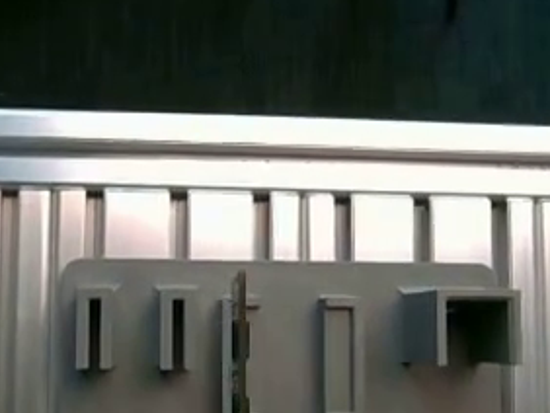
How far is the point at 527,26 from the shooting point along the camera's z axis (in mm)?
1340

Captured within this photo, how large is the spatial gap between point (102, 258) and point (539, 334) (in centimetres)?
21.7

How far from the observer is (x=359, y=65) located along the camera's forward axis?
126.6 cm

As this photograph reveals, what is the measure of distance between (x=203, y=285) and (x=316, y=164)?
0.082 metres

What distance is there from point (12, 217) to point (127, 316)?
7.2cm

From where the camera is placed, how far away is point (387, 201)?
387 millimetres

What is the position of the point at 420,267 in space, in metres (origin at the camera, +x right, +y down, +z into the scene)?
(0.069, 0.030, 0.380)

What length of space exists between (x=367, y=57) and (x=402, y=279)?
93.8cm

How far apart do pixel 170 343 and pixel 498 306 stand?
145 mm

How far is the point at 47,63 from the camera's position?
1.168m

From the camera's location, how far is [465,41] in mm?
1311

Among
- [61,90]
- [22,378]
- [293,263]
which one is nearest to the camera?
[22,378]

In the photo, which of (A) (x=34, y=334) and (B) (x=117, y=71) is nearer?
(A) (x=34, y=334)

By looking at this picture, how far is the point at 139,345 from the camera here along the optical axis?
34.6cm

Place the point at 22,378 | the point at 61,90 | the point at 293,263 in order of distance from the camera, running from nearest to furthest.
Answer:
the point at 22,378 < the point at 293,263 < the point at 61,90

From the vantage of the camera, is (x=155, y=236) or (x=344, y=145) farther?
(x=344, y=145)

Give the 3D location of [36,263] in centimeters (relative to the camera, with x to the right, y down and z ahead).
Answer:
(-11.1, 2.6, 34.9)

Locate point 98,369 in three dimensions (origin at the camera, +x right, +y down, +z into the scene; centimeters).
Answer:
(-8.0, 7.4, 34.1)

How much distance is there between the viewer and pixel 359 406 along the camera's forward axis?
1.149ft

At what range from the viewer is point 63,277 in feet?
1.137

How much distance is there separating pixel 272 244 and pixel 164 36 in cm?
90.0

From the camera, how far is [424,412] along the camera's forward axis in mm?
367

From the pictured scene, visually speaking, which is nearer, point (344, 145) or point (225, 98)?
point (344, 145)
